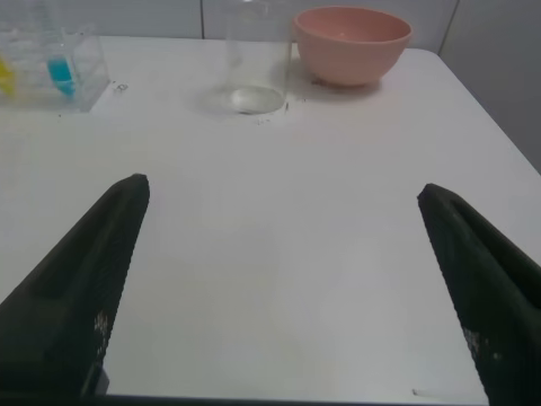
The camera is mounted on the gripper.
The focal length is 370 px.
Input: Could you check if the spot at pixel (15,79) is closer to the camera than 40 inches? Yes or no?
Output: yes
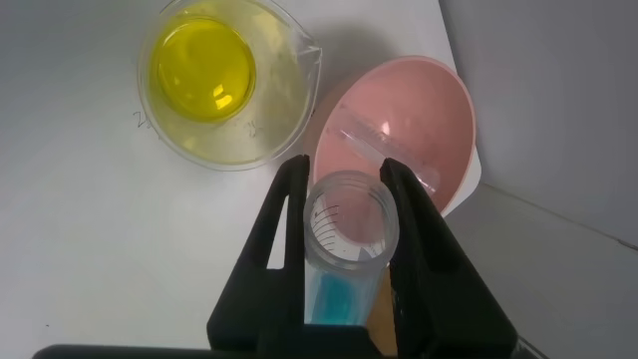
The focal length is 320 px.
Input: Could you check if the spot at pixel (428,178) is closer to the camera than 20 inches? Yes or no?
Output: yes
